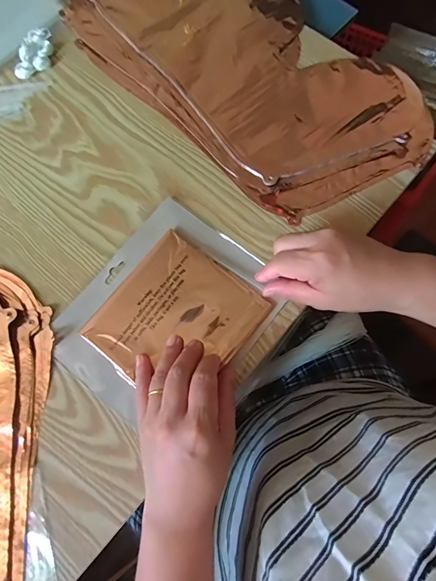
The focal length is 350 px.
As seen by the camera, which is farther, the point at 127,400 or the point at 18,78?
the point at 18,78

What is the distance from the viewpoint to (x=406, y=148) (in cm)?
38.6

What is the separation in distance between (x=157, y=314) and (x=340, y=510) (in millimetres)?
217

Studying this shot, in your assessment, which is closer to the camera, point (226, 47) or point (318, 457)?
point (318, 457)

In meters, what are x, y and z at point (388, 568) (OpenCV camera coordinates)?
(0.097, 0.158, 0.201)

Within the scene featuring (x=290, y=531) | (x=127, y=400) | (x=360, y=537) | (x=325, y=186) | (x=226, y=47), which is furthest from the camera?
(x=226, y=47)

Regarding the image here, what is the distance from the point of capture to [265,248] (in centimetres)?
36.1

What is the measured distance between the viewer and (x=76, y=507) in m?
0.301

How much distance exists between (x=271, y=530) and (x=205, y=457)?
9.1 cm

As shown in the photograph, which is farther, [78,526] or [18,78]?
[18,78]

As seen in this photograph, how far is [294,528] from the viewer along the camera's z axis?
27.3 cm

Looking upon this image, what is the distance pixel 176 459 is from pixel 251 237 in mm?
218

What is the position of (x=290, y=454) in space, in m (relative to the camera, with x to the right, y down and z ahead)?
(0.072, 0.162, 0.350)

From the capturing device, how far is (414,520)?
0.213 meters

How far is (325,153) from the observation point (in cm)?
38.6

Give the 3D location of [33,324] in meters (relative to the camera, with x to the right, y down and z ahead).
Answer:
(-0.177, 0.033, 0.340)

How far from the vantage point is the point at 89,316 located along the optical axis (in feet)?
1.127

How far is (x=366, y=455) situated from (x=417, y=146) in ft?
1.057

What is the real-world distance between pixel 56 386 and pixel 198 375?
0.147m

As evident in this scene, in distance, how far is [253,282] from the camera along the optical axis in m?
0.346

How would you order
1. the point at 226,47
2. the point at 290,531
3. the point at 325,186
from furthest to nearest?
the point at 226,47 > the point at 325,186 > the point at 290,531

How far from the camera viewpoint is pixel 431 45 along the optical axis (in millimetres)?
704

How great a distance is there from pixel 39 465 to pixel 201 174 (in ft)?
1.056
